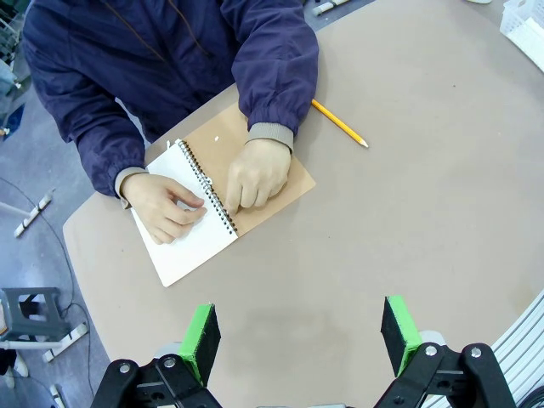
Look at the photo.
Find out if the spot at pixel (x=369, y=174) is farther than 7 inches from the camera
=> yes
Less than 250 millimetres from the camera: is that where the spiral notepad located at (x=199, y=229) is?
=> no
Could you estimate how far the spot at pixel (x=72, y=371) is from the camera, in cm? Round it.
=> 138 centimetres
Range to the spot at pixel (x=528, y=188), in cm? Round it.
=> 36 centimetres
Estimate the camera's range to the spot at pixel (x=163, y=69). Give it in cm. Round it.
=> 50 centimetres
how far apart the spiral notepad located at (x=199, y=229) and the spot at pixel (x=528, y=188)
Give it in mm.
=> 525 millimetres
